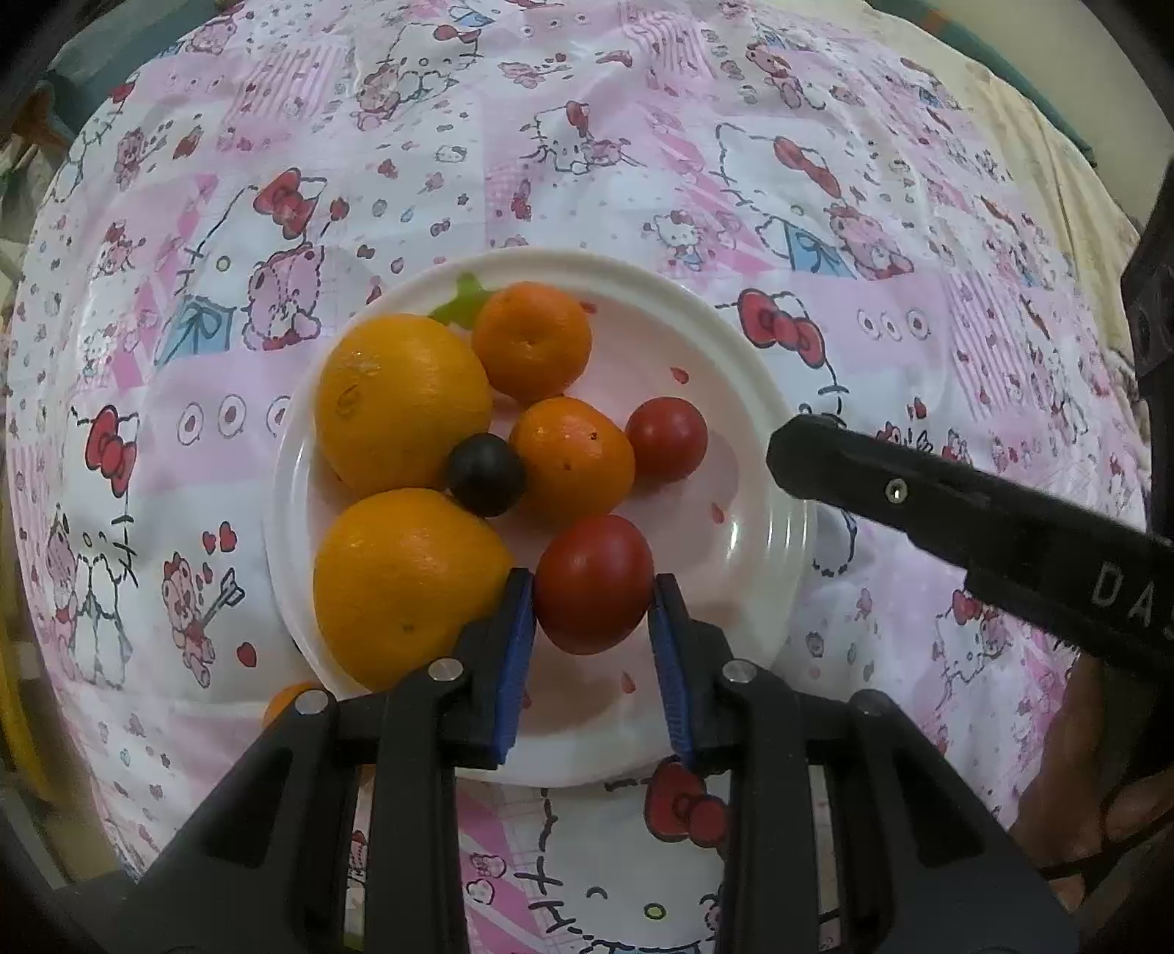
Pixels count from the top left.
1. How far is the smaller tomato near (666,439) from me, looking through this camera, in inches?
6.1 in
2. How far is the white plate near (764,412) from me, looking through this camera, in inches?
6.5 in
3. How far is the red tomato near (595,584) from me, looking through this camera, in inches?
4.2 in
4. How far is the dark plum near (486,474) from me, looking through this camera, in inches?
4.8 in
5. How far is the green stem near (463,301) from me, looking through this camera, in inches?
6.7 in
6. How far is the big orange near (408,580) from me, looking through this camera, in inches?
4.1 in
